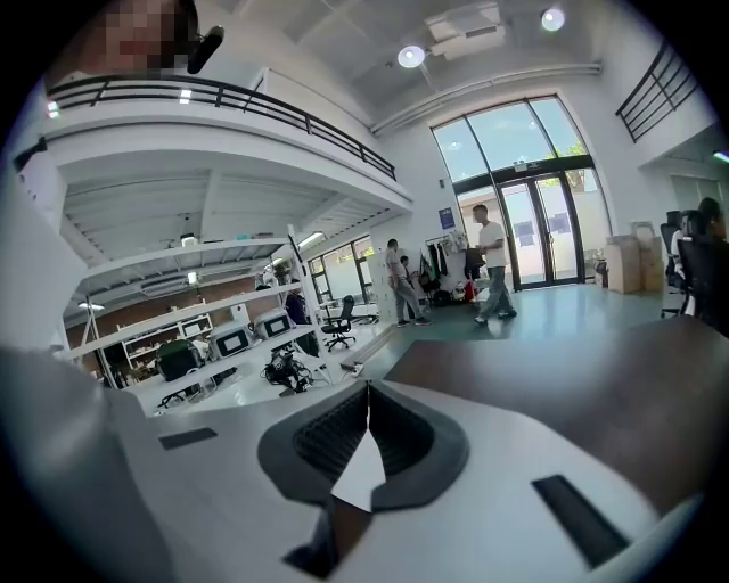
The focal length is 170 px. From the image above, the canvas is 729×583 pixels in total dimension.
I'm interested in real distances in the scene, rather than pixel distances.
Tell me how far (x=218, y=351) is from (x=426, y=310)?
378.7cm

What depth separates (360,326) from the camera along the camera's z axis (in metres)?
4.663

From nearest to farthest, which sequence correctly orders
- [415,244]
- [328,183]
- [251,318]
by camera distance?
[328,183]
[415,244]
[251,318]

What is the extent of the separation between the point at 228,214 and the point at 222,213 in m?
0.106

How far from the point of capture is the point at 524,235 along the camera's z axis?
2.932 m

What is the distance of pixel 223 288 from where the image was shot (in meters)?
4.839

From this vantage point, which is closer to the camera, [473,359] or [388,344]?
[473,359]

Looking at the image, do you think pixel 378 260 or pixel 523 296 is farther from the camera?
pixel 378 260

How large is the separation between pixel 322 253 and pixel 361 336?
3.421m

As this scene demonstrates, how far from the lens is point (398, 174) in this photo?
386.4cm

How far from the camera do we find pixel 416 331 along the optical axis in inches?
116.00

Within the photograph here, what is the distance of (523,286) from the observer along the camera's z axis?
10.394 feet

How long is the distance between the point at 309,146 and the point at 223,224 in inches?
83.89

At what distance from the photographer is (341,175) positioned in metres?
2.008

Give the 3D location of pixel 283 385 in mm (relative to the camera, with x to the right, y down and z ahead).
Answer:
(-760, 819, 1310)

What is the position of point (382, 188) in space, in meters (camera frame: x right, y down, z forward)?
(0.236, -1.898, 2.819)

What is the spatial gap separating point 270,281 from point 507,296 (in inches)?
128.32

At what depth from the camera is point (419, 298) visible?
421.8 centimetres

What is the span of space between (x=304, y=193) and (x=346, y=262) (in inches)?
126.08

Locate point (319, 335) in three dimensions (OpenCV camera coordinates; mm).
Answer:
(-492, 423, 1634)

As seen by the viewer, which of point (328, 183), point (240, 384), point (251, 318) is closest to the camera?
point (240, 384)

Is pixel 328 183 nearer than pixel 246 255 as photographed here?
No

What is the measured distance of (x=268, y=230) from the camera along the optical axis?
10.755 ft
